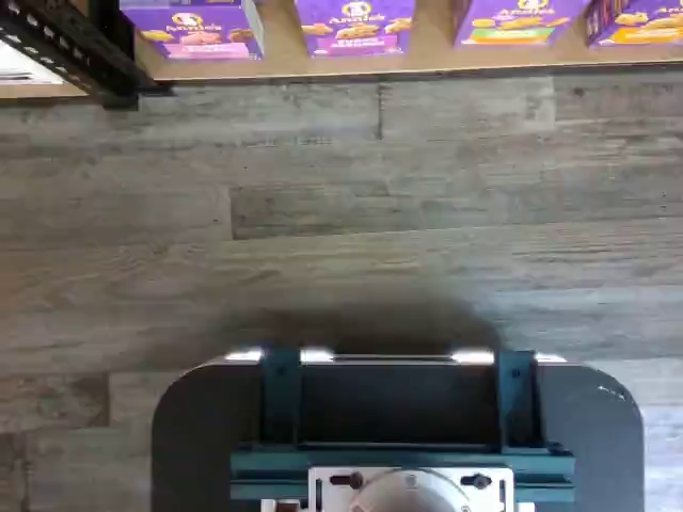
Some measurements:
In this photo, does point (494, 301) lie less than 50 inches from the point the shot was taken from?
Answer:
yes
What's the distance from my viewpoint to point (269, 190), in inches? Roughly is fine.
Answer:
39
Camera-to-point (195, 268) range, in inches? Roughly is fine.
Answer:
39
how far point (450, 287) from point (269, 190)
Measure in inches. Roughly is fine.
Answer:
12
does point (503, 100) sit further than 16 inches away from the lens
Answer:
yes
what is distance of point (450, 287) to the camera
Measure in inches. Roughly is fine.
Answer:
39
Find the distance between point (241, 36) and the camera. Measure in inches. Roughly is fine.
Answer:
36
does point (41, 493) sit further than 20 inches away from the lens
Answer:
yes
